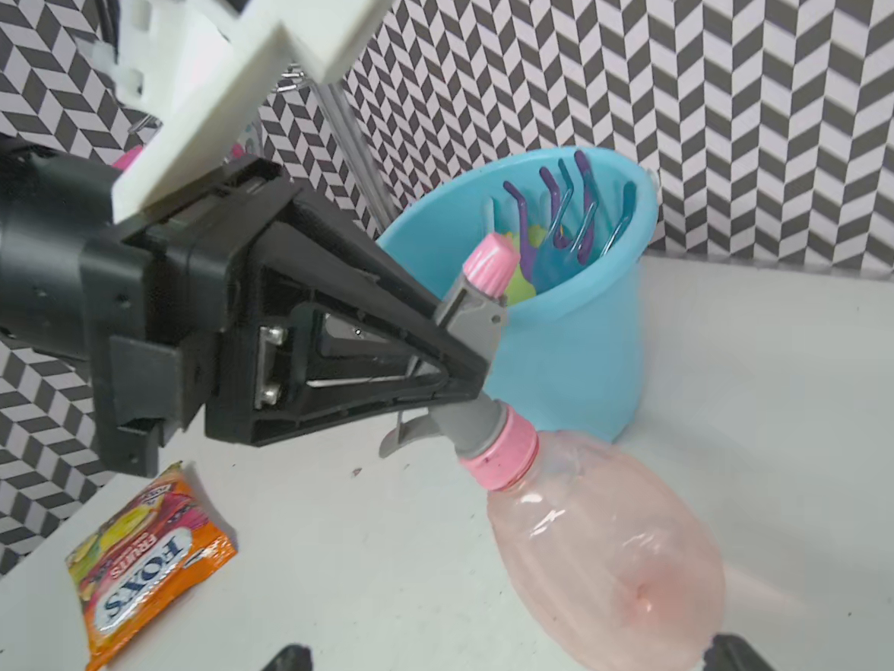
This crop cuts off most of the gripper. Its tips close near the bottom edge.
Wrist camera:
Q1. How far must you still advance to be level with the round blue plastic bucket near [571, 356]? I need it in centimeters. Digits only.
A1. 25.0

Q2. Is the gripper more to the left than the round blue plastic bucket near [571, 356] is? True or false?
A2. True

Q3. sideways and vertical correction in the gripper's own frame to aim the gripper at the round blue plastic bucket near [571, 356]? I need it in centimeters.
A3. 6.0 right, 6.3 down

